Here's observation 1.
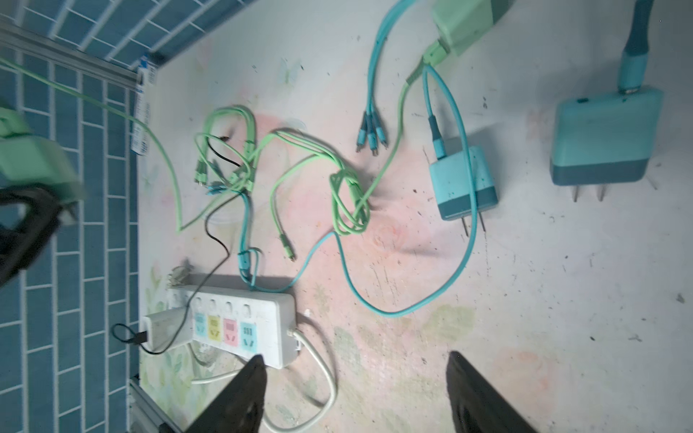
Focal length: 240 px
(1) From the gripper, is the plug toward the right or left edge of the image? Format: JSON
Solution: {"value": "right"}
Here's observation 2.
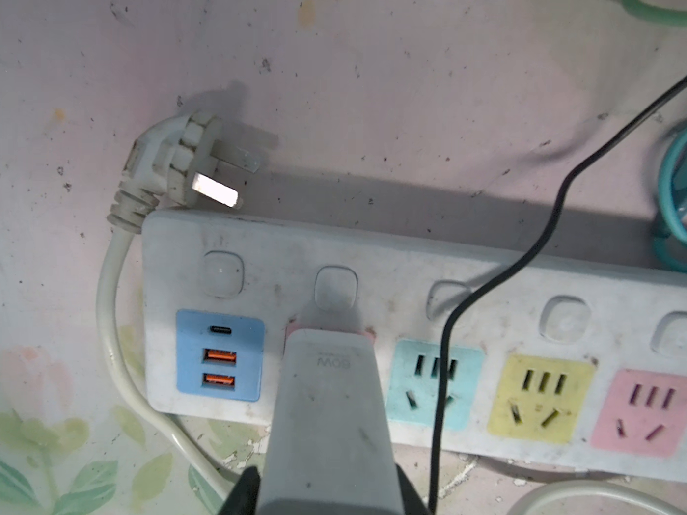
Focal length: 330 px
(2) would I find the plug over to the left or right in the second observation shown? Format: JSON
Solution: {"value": "left"}
